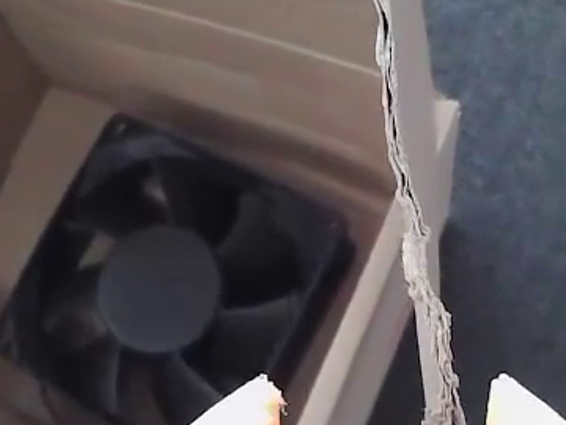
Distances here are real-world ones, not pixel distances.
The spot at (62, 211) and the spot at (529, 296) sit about 16.0cm from each other.
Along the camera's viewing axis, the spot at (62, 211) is 28.4cm out.
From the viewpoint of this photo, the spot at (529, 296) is 28.1cm away.
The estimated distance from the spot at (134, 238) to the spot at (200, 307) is 3.3cm.
